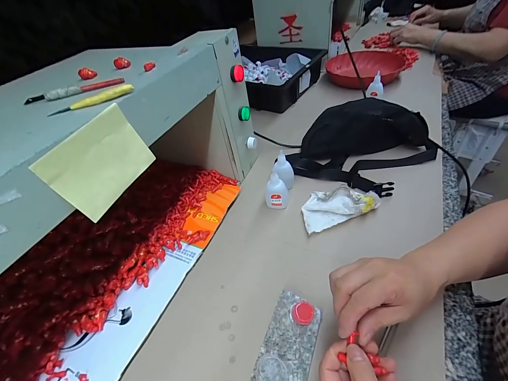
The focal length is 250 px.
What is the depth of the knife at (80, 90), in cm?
29.6
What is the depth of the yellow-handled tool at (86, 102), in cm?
26.0
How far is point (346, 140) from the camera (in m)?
0.47
